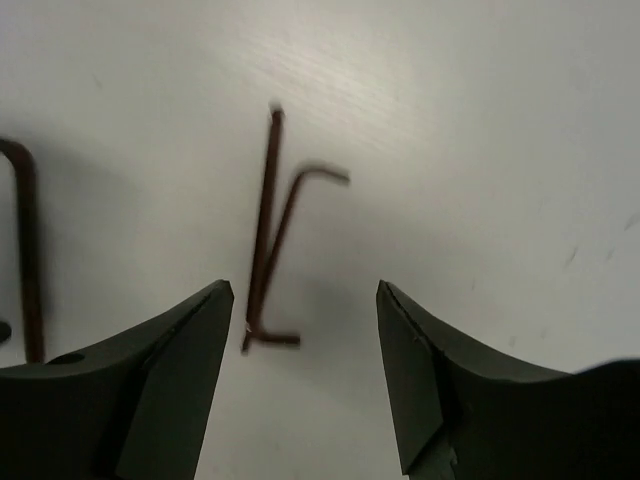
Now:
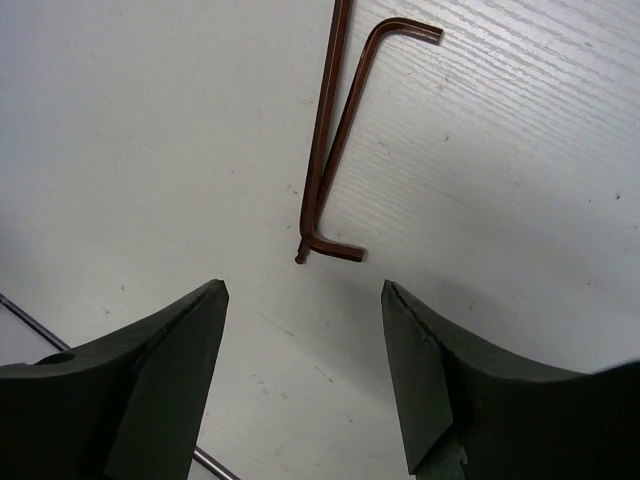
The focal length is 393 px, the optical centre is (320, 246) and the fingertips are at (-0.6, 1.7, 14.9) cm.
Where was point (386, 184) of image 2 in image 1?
[314, 284]
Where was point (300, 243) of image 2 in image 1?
[243, 336]
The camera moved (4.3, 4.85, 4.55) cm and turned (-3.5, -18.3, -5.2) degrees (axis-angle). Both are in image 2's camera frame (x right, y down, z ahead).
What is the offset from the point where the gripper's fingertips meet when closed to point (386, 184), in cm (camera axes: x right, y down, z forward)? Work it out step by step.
In image 1: (314, 284)
Lens distortion: small
With the camera's turn undone = (314, 284) rotated by (3.5, 18.3, 5.2) degrees = (440, 266)
Disparity in y = 266 - 184 = 82 px
Pixels from centre = 266 - 246 = 20 px
Depth = (focal length * move down - pixels from centre * move ahead) / disparity = (393 * 4.85 - 20 * 4.55) / 82 = (1906.05 - 91) / 82 = 1815.05 / 82 = 22.1 cm
Right of the camera = (x - centre x) * depth / focal length = (386 - 320) * 22.1 / 393 = 3.7 cm
Down from the camera = (y - centre y) * depth / focal length = (184 - 246) * 22.1 / 393 = -3.5 cm
From the fingertips = (right, down, depth) - fingertips = (3.7, -3.5, 22.1) - (-0.6, 1.7, 14.9) = (4.3, -5.2, 7.2) cm
Between the fingers? no
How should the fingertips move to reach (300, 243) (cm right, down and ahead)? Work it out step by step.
In image 1: (243, 336)
Lens distortion: small
With the camera's turn undone = (243, 336) rotated by (3.5, 18.3, 5.2) degrees = (363, 308)
Disparity in y = 308 - 243 = 65 px
Pixels from centre = 308 - 246 = 62 px
Depth = (focal length * move down - pixels from centre * move ahead) / disparity = (393 * 4.85 - 62 * 4.55) / 65 = (1906.05 - 282.1) / 65 = 1623.95 / 65 = 25.0 cm
Right of the camera = (x - centre x) * depth / focal length = (300 - 320) * 25.0 / 393 = -1.3 cm
Down from the camera = (y - centre y) * depth / focal length = (243 - 246) * 25.0 / 393 = -0.2 cm
From the fingertips = (right, down, depth) - fingertips = (-1.3, -0.2, 25.0) - (-0.6, 1.7, 14.9) = (-0.7, -1.9, 10.1) cm
Between the fingers? no
